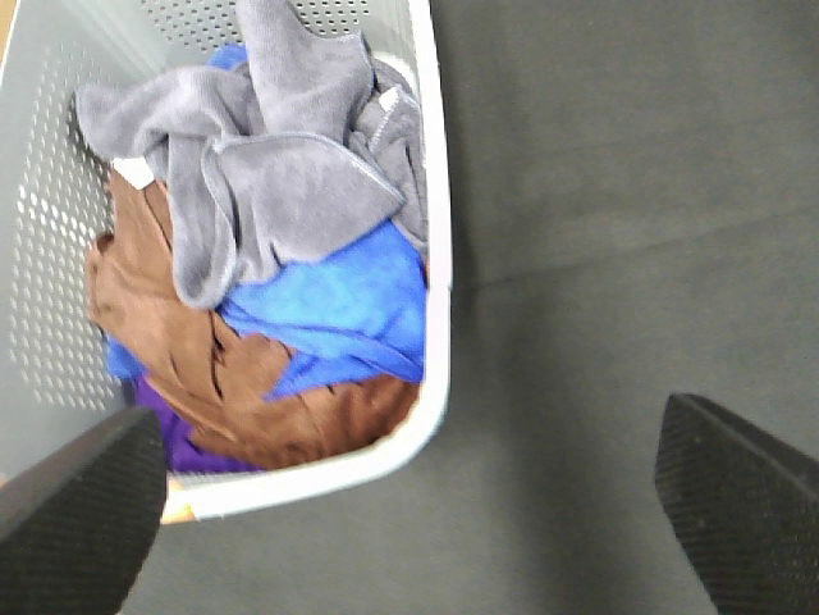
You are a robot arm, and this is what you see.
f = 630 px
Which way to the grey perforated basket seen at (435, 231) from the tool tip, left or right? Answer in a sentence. To grasp the grey perforated basket seen at (435, 231), the jaws have to slide right.
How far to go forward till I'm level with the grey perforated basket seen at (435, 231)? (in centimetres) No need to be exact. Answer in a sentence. The grey perforated basket seen at (435, 231) lies ahead of the gripper tips, along the gripper axis, by 21 cm.
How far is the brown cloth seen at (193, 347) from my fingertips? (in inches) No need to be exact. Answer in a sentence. From the fingertips, the distance to the brown cloth seen at (193, 347) comes to 14 in.
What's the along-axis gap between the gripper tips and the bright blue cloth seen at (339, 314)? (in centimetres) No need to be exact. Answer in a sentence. The axial distance from the jaws to the bright blue cloth seen at (339, 314) is 28 cm.
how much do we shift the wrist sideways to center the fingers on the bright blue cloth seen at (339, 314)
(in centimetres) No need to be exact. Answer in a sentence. The arm's lateral step to align the jaws with the bright blue cloth seen at (339, 314) is 4 cm to the left.
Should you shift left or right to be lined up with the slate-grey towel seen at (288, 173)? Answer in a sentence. For alignment with the slate-grey towel seen at (288, 173), the direction of travel is left.
